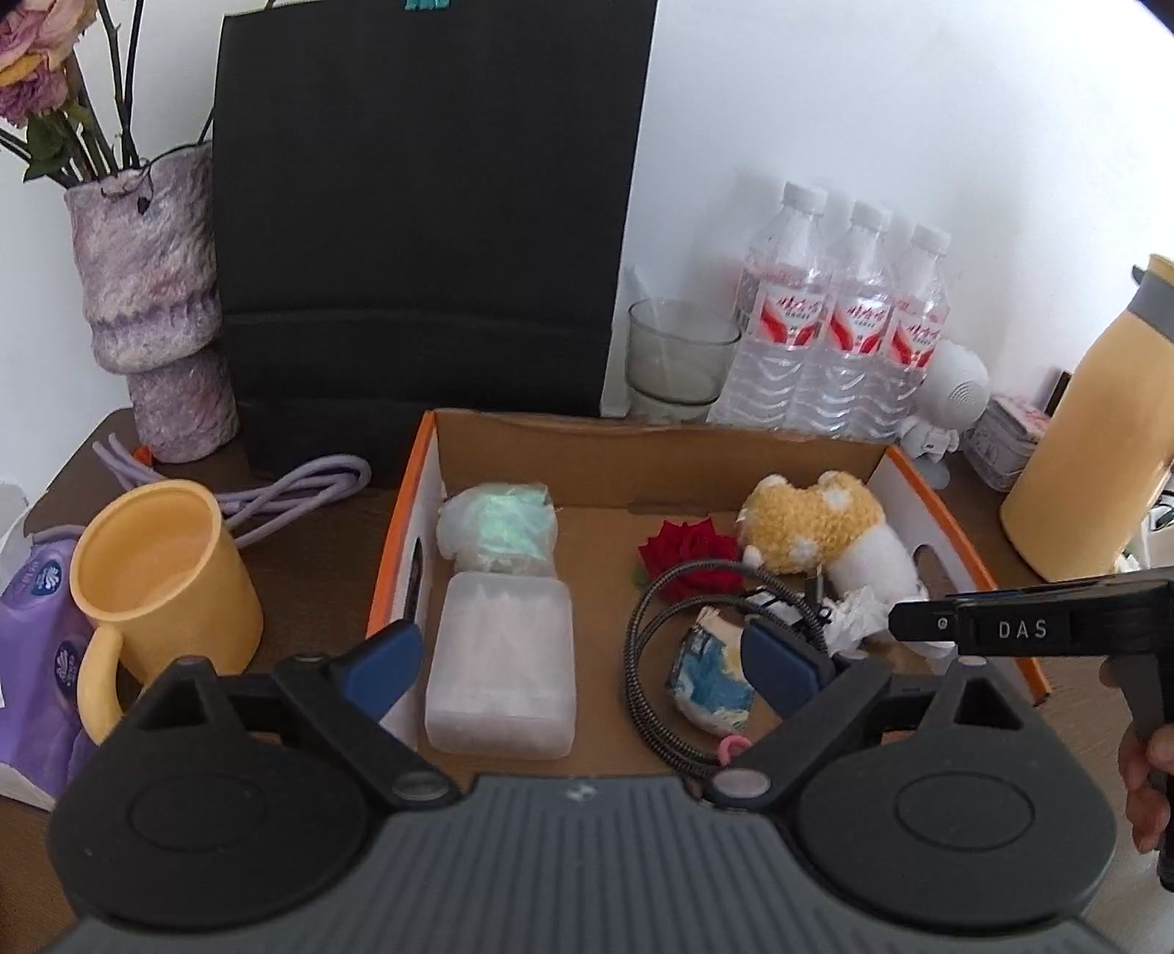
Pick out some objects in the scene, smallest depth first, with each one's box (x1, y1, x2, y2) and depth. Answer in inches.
translucent plastic container: [425, 572, 576, 759]; 8.8 in
black braided cable: [624, 559, 826, 779]; 9.4 in
purple marbled vase: [65, 144, 238, 463]; 9.6 in
yellow mug: [70, 480, 263, 743]; 9.9 in
yellow white plush toy: [737, 471, 921, 606]; 12.6 in
red artificial rose: [638, 518, 743, 602]; 12.7 in
purple cable: [92, 434, 371, 548]; 13.3 in
clear plastic water bottle: [708, 182, 829, 428]; 14.4 in
open cardboard box: [369, 410, 994, 785]; 14.4 in
clear drinking glass: [625, 299, 740, 423]; 14.6 in
clear plastic water bottle: [850, 225, 950, 440]; 14.8 in
clear plastic water bottle: [787, 201, 894, 437]; 16.2 in
translucent plastic container: [961, 396, 1049, 493]; 18.4 in

